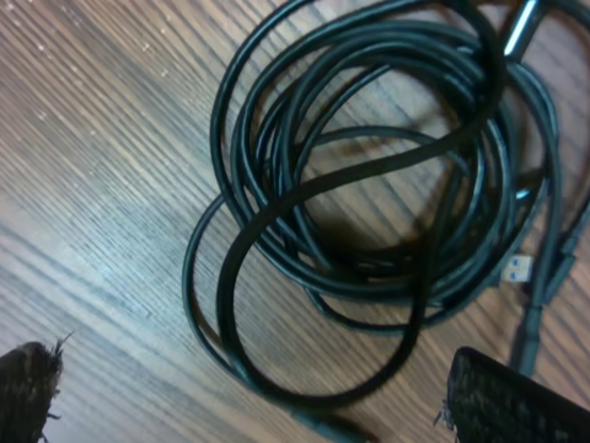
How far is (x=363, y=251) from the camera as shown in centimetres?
17.9

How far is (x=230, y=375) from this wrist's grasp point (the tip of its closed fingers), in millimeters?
116

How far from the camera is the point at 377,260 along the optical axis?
176 mm

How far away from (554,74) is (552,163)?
0.109 ft

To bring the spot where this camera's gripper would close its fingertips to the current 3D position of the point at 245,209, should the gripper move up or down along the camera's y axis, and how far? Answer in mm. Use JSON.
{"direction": "up", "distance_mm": 39}

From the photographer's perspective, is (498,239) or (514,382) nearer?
(514,382)

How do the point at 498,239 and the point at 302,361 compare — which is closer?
the point at 498,239

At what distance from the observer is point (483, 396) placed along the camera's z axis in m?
0.08

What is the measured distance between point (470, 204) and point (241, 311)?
0.11m

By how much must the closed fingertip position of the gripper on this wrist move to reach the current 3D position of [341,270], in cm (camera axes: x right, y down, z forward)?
(2.8, -1.4, 7.5)

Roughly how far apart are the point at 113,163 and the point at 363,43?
0.12 meters

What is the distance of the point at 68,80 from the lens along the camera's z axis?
0.538 ft

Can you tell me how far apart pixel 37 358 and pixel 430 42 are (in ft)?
0.51

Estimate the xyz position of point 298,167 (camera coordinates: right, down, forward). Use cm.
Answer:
(0.1, -2.2, 16.4)

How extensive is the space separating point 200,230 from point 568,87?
0.16 metres

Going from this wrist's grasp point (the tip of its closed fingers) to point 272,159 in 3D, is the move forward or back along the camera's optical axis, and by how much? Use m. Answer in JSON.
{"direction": "forward", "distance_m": 0.070}

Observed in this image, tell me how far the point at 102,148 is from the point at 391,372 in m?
0.17

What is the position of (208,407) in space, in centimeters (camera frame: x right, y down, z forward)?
(-4.6, 9.8, 20.6)

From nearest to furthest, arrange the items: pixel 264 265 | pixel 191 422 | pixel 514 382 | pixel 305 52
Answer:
pixel 514 382
pixel 305 52
pixel 264 265
pixel 191 422

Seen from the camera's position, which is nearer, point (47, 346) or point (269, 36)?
point (269, 36)

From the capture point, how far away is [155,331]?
19.5cm

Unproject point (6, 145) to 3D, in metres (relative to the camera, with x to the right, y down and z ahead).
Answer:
(-0.135, -0.035, 0.173)

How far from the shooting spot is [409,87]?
0.16 m

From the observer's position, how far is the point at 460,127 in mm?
153

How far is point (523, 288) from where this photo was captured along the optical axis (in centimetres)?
18.2

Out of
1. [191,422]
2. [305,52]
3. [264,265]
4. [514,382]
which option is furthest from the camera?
[191,422]

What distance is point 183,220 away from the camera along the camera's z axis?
7.06 inches
